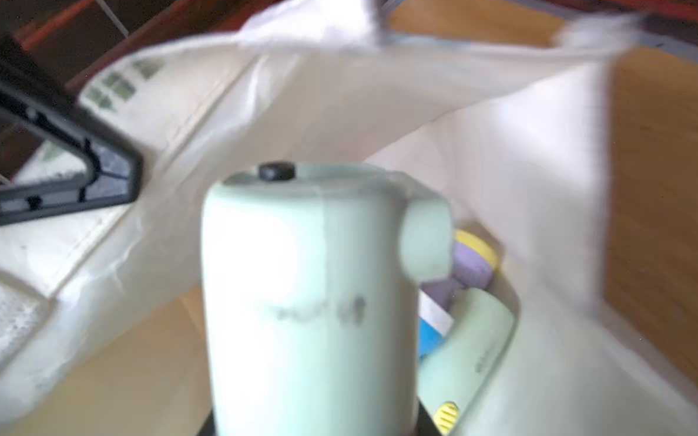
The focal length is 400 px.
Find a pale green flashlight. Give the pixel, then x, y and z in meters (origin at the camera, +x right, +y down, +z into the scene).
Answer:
(310, 329), at (-0.006, 0.016, 0.061)

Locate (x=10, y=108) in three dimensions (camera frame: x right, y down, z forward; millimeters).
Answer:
(-97, -29, 100)

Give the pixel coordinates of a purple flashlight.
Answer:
[470,263]

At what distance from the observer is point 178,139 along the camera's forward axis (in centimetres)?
11.8

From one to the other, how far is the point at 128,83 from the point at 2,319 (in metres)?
0.085

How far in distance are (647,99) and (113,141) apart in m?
0.437

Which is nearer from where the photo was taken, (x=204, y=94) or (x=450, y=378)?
(x=204, y=94)

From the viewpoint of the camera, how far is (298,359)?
6.2 cm

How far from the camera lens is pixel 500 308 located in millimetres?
284

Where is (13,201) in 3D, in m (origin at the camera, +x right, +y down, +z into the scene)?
(-0.098, -0.004, 0.105)

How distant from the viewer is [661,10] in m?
0.418

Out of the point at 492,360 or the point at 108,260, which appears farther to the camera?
the point at 492,360

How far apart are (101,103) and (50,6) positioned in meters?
0.393

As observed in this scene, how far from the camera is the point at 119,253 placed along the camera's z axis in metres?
0.132

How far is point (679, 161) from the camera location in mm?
348

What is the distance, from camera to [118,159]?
109 mm

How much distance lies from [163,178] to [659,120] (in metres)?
0.413

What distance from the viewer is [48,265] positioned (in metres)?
0.122

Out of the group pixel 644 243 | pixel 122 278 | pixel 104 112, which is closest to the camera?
pixel 104 112
